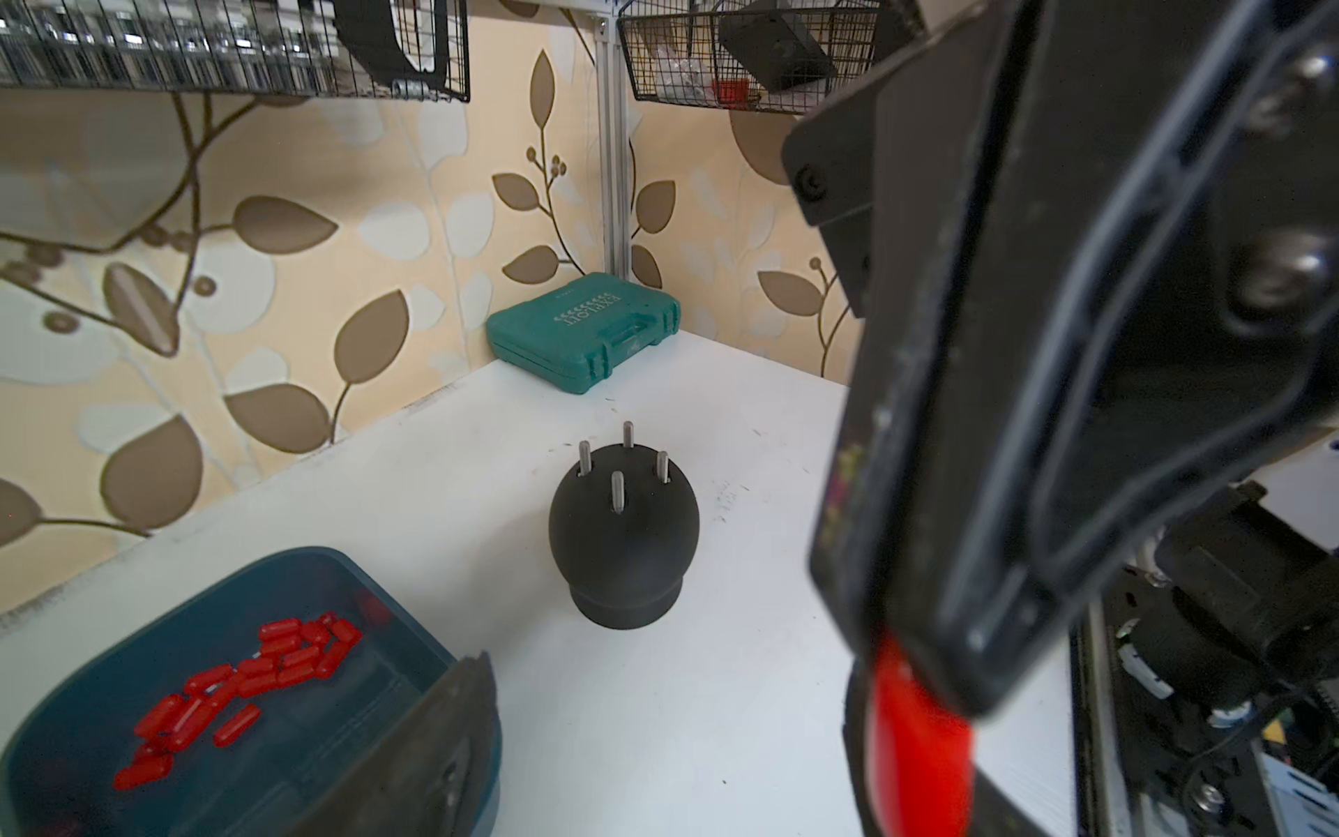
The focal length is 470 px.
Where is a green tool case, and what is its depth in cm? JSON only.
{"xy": [574, 333], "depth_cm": 63.9}
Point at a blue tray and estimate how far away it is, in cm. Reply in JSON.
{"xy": [244, 789], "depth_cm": 27.8}
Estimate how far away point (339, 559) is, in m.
0.33
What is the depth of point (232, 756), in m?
0.29
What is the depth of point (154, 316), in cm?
39.5
